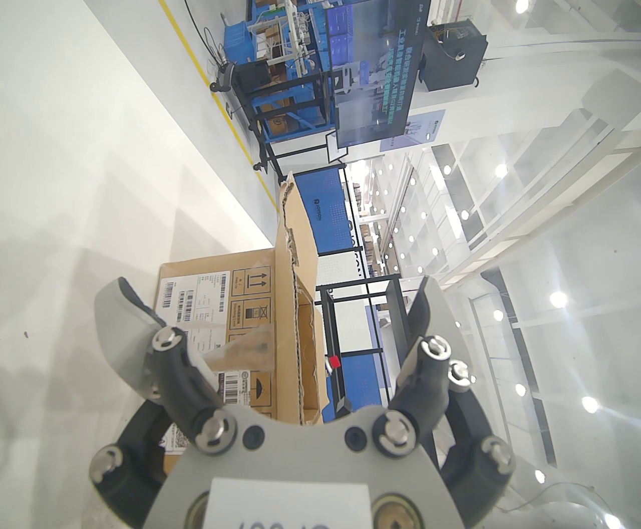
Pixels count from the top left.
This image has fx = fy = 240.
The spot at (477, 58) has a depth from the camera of 2564 millimetres.
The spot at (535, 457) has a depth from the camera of 4017 millimetres.
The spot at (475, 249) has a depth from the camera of 4540 millimetres.
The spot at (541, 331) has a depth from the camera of 4012 millimetres.
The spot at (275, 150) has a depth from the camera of 3456 millimetres.
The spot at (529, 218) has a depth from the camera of 3702 millimetres.
